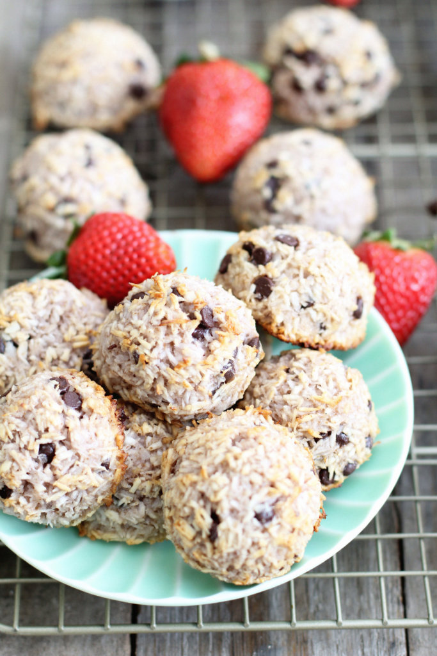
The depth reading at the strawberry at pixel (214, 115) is 36.4 cm.
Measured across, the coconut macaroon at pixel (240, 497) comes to 4.4 cm.
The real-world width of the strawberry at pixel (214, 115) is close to 4.0 cm.
